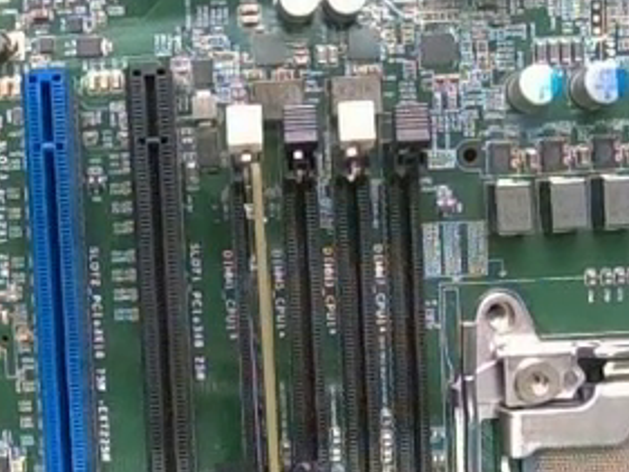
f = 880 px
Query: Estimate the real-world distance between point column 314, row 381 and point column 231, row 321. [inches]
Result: A string stretched from point column 314, row 381 to point column 231, row 321 would measure 0.8 inches.
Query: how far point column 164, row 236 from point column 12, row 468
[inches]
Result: The distance of point column 164, row 236 from point column 12, row 468 is about 2.3 inches.
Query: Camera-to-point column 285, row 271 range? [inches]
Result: Judging by eye, point column 285, row 271 is 7.1 inches from the camera.
